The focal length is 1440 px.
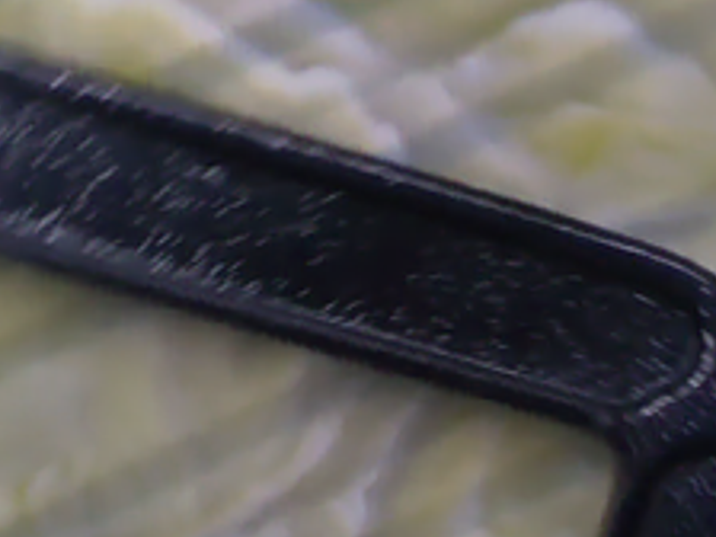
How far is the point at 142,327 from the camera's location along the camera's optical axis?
0.341m

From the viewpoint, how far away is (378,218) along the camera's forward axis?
1.067ft

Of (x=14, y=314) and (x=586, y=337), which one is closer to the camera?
(x=586, y=337)

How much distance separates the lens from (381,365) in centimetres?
32.4

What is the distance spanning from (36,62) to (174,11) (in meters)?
0.034

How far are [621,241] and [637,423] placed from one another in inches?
1.61

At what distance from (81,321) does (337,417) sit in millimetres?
64

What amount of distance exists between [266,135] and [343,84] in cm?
2.4

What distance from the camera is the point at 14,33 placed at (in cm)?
34.9

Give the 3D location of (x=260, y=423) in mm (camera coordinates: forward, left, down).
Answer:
(337, 23, 36)

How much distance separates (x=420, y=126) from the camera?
0.338m

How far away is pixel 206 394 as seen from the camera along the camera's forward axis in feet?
1.111

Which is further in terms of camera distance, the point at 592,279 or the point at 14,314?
the point at 14,314

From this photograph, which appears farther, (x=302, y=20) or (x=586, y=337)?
(x=302, y=20)

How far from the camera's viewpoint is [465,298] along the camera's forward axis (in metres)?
0.322

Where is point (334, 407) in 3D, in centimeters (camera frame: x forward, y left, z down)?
(33.5, 0.6, 3.2)

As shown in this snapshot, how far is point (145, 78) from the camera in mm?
345

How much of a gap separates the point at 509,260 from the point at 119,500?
107 millimetres

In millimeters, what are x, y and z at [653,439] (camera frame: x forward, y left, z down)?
(312, -65, 38)

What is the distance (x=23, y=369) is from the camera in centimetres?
34.3

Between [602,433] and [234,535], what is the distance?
89 mm
